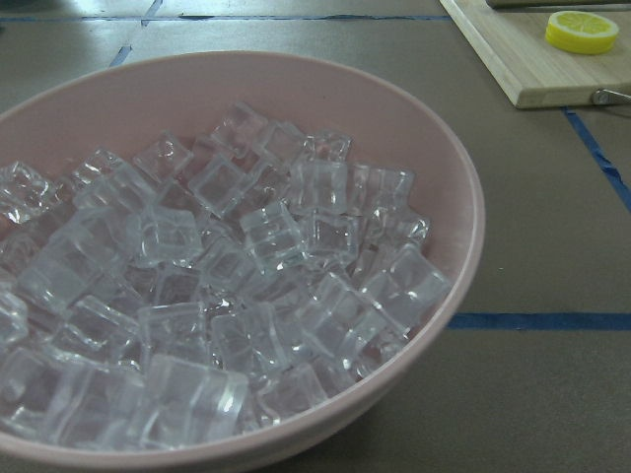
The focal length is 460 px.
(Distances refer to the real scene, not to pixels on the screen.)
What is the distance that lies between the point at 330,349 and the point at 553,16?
425mm

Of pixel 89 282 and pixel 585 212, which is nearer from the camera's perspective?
pixel 89 282

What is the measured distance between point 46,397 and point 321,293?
0.09 m

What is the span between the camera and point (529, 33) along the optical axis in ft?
1.43

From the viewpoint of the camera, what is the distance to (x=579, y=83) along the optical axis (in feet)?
1.22

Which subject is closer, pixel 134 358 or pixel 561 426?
pixel 134 358

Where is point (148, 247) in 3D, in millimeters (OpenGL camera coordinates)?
(-70, -4, -191)

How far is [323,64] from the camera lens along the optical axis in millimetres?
224

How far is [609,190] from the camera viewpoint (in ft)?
1.00

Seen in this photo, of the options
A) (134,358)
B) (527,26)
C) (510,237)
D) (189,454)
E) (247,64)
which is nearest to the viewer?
(189,454)

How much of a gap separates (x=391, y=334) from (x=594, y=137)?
29.0cm

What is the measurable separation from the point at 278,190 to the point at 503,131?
0.21 m

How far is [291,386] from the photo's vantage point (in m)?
0.14

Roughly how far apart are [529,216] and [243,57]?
0.20 meters

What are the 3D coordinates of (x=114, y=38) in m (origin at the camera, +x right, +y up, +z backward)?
(-0.209, 0.208, -0.475)

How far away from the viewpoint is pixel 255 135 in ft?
0.77

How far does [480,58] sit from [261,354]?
0.39 metres

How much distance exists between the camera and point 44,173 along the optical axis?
20.6 cm

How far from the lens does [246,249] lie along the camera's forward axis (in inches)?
7.70

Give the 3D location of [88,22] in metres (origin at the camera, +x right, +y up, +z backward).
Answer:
(-0.252, 0.241, -0.506)

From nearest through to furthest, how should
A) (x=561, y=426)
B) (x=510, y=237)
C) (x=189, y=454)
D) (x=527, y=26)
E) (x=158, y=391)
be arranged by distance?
(x=189, y=454) < (x=158, y=391) < (x=561, y=426) < (x=510, y=237) < (x=527, y=26)

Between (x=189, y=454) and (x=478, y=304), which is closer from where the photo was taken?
(x=189, y=454)

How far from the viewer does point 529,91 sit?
369 millimetres
